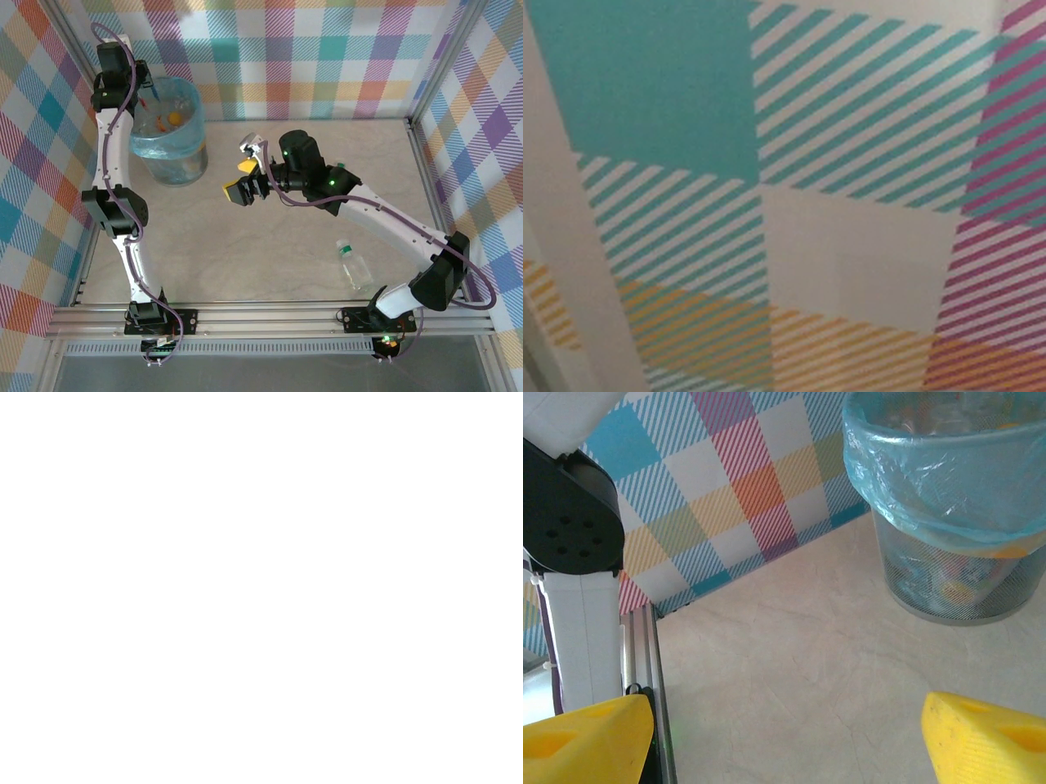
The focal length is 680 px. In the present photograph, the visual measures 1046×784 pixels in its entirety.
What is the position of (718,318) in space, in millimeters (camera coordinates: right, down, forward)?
(-35, 68, 382)

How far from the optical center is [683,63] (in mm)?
269

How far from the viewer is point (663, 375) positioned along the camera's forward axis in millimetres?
443

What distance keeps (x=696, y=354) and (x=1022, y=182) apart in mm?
234

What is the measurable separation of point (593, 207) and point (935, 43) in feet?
0.624

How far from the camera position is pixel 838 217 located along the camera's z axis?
11.98 inches

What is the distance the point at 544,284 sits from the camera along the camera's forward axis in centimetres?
40.3

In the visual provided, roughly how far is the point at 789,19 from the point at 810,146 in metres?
0.056

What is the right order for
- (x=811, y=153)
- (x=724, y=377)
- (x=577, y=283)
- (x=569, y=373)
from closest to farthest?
1. (x=811, y=153)
2. (x=577, y=283)
3. (x=724, y=377)
4. (x=569, y=373)

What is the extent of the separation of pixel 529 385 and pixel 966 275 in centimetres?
29.0

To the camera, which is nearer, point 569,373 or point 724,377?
point 724,377

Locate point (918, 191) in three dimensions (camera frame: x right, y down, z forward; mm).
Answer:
(56, -2, 281)

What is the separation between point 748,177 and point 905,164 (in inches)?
2.80

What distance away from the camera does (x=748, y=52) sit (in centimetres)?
25.7

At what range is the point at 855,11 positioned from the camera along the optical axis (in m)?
0.234

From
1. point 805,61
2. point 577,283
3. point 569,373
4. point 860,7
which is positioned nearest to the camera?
point 860,7

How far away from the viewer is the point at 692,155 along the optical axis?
0.301 metres

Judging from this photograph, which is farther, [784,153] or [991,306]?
[991,306]

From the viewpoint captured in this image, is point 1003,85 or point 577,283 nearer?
point 1003,85

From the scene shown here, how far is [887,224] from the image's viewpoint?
29.9 centimetres

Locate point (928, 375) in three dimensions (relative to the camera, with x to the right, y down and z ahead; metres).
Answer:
(0.080, 0.100, 0.369)

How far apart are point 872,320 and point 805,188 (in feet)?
0.302

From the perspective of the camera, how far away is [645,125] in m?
0.297
